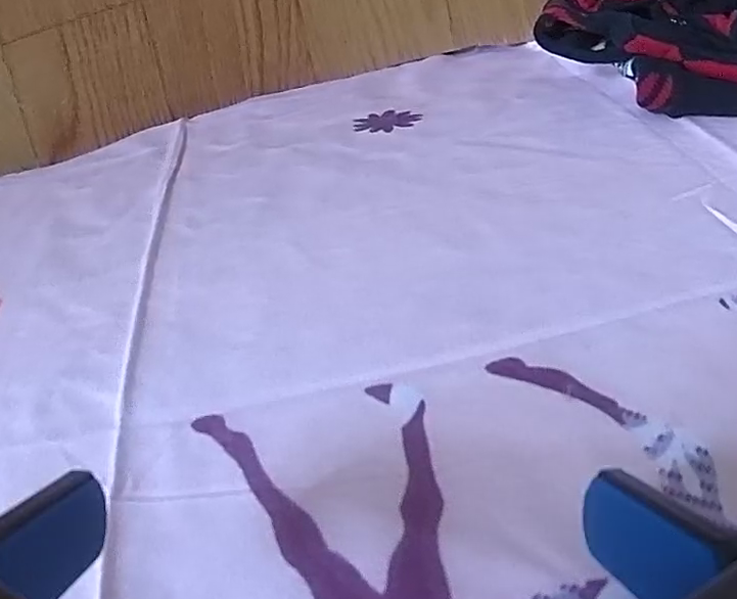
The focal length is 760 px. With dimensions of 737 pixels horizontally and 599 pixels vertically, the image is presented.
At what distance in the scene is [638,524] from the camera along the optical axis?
0.373 feet

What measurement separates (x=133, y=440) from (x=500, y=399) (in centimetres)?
10.9

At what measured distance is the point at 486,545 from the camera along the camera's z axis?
0.560 ft

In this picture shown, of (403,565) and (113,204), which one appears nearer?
(403,565)

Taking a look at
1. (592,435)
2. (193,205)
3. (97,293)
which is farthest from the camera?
(193,205)

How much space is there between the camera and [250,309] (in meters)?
0.267

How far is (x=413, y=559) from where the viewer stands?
17.1 cm

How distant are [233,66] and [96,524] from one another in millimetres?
376

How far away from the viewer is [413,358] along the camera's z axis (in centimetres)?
23.1

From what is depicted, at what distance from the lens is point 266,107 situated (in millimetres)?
439

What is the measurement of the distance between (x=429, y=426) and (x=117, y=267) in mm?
167

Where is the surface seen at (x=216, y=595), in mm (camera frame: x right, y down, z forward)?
(-36, 70, 170)

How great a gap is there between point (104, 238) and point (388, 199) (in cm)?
13.0

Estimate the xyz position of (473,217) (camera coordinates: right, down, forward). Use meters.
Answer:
(0.040, -0.032, 0.292)

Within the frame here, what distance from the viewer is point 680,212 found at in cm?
27.1

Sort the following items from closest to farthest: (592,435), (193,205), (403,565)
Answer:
(403,565), (592,435), (193,205)

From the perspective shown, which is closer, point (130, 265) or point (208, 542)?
point (208, 542)

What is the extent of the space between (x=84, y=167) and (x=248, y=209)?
148 mm

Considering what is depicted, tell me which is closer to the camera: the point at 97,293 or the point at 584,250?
the point at 584,250

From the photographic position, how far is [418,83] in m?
0.427

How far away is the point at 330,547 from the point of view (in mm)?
178

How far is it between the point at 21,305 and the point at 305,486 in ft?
0.561

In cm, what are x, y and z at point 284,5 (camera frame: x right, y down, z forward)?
(-5.0, -17.8, 43.8)
